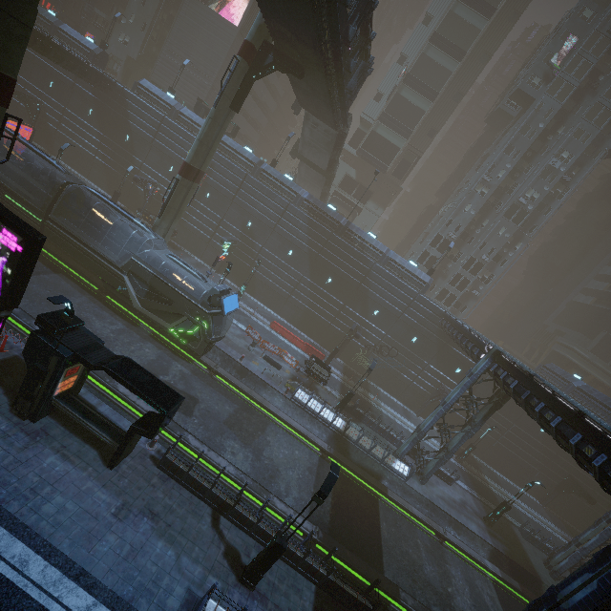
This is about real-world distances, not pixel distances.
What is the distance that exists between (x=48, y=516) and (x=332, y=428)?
1750 centimetres

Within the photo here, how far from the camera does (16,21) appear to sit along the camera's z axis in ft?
33.5

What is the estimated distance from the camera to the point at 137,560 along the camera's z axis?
10.1 metres

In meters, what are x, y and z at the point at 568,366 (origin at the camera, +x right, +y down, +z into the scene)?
(40.71, 9.38, 47.28)

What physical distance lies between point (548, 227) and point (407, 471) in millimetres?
79876

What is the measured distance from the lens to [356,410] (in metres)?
27.2

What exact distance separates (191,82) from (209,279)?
3235 centimetres

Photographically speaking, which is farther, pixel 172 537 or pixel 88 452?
pixel 88 452

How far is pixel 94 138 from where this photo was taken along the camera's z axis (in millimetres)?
37719

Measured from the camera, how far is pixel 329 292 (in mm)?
36719

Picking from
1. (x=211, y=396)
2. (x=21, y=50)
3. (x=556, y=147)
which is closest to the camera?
(x=21, y=50)

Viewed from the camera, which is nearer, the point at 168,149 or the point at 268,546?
the point at 268,546

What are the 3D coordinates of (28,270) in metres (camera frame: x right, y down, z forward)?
(-10.62, -1.33, 11.70)

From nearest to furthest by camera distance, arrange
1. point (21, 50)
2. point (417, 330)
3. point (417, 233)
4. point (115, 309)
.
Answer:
point (21, 50) → point (115, 309) → point (417, 330) → point (417, 233)

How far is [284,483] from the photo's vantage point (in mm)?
17828

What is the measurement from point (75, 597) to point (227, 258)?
32093 mm

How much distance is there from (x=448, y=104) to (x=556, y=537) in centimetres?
5728

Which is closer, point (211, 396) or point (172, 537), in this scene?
point (172, 537)

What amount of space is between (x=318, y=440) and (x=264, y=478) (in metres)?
5.64

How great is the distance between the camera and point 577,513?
36344 millimetres

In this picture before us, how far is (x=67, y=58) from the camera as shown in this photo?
30344 millimetres

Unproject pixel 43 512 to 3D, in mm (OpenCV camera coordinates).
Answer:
(-8357, 6591, 9742)

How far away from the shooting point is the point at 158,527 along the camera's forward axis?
11.3 metres
